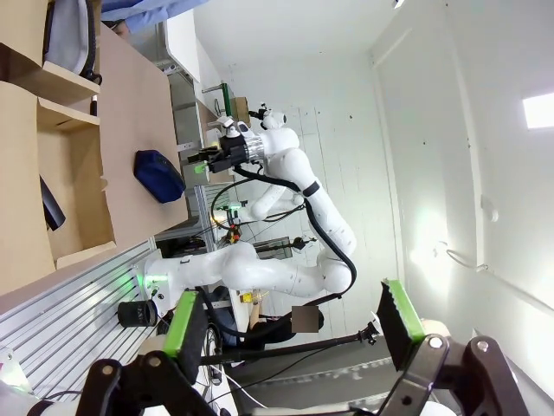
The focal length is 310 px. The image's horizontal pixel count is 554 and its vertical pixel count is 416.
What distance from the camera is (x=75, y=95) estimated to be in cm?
47.5

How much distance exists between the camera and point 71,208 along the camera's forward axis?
50.8cm

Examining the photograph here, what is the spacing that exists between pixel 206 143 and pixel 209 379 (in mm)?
1490

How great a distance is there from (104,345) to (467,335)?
2.830 meters

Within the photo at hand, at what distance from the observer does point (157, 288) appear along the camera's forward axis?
1.007 metres

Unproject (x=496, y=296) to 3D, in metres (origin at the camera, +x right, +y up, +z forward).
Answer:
(1.676, -0.641, 1.926)

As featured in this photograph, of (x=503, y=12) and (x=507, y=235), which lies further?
(x=507, y=235)

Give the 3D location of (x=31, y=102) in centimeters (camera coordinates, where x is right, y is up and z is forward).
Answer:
(-33.0, 14.8, 31.0)

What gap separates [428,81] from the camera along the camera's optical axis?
8.030ft

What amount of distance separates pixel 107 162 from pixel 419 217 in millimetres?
3124

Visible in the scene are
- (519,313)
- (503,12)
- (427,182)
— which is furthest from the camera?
(427,182)

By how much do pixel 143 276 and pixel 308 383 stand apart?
2.686 meters

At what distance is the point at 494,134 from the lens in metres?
1.753

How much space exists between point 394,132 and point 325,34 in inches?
53.18

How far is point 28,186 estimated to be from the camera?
1.005 feet

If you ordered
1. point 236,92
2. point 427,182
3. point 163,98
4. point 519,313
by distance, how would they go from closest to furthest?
point 163,98 → point 519,313 → point 427,182 → point 236,92

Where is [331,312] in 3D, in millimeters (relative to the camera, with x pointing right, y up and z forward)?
(693, -1256, 3790)

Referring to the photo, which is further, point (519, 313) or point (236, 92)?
point (236, 92)

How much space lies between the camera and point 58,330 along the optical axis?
1.785 feet

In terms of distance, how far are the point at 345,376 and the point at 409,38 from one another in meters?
3.493

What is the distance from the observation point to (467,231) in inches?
89.62

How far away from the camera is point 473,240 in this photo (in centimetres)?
220.0

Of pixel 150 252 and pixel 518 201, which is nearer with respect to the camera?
pixel 150 252
